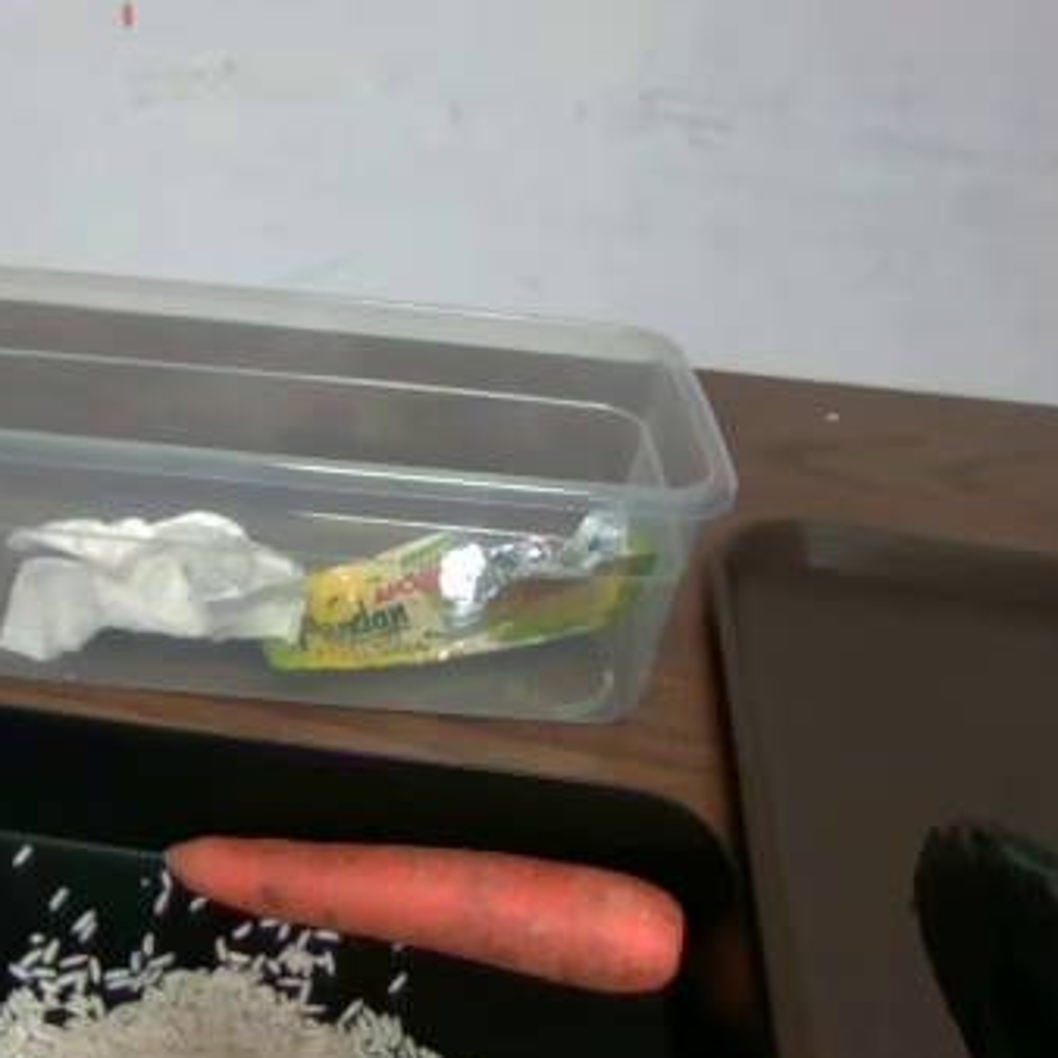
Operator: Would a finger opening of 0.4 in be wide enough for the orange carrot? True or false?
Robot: false
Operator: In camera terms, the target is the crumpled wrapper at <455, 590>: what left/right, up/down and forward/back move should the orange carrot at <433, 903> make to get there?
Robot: right: 0.2 in / up: 3.0 in / forward: 2.1 in
